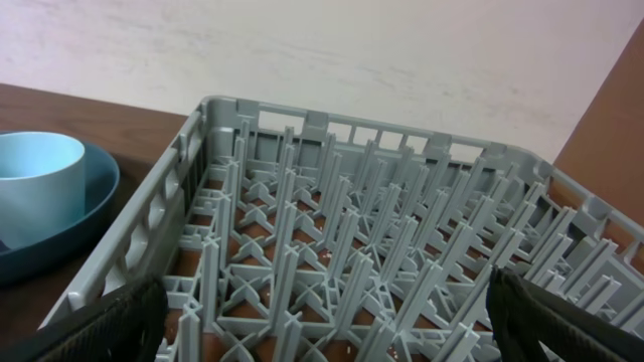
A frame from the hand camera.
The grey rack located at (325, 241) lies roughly 26 cm from the fingertips.
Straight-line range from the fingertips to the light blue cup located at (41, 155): 32 cm.
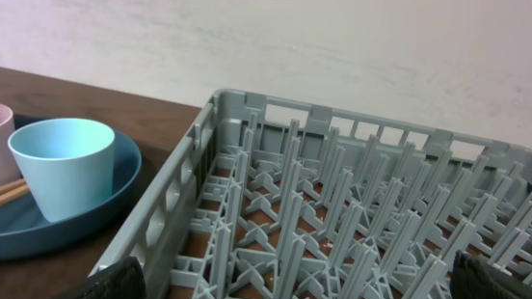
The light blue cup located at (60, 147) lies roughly 30 cm from the fingertips.
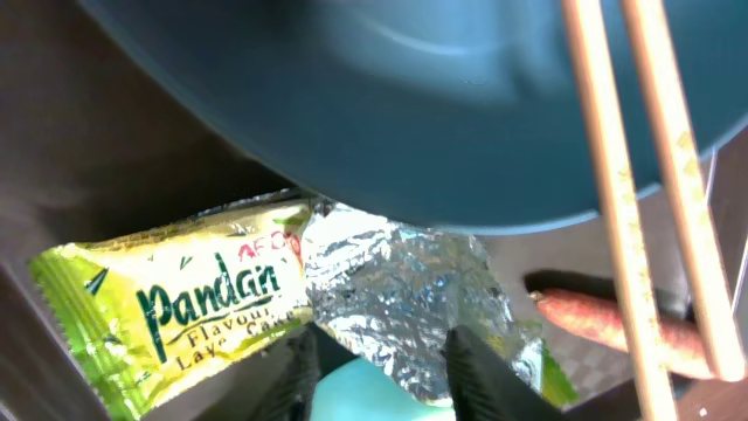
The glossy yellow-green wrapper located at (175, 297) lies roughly 5 cm from the fingertips.
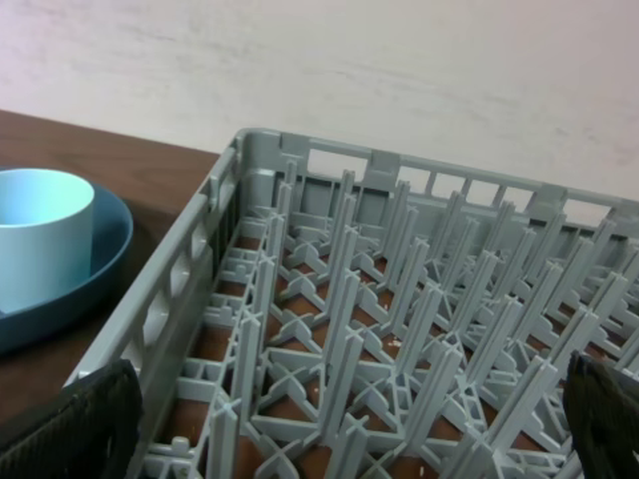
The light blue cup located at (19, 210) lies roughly 30 cm from the fingertips.
